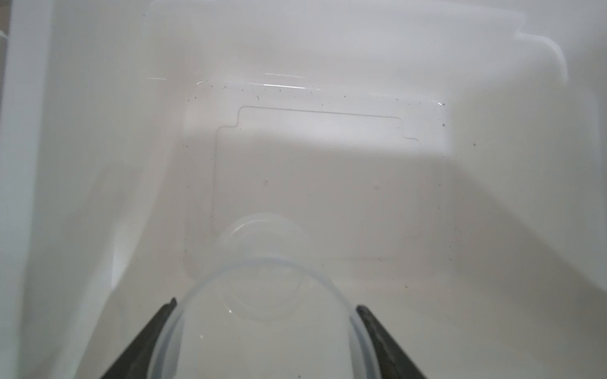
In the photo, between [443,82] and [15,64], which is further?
[443,82]

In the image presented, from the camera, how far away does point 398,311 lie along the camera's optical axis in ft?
0.981

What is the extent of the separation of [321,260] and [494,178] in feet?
0.562

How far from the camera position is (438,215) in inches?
12.16

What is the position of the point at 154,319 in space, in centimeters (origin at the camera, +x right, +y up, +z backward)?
(-4.7, -3.8, -8.2)

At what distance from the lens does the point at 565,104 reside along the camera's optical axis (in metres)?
0.226

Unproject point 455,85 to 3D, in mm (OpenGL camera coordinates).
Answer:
(148, 98, -285)

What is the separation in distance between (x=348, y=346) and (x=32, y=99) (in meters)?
0.135

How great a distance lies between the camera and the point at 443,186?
0.311 metres

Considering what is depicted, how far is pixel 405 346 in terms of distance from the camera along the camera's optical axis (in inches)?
11.74

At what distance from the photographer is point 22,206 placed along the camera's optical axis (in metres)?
0.074

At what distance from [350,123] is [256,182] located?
113mm

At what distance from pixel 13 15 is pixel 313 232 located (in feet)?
0.797

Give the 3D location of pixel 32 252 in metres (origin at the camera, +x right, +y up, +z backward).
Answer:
(-0.086, -0.019, -0.077)

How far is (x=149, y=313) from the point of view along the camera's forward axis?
7.01 inches

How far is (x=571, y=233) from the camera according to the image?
0.220 m

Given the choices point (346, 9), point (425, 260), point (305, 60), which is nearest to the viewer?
point (346, 9)

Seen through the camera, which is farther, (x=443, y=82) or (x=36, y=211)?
(x=443, y=82)

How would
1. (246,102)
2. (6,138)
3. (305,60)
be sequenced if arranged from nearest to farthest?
(6,138) → (305,60) → (246,102)

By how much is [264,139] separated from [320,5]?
4.80 inches

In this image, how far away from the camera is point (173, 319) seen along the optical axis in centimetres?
8.7

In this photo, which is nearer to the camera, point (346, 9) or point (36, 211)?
point (36, 211)

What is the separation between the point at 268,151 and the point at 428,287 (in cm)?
21.1
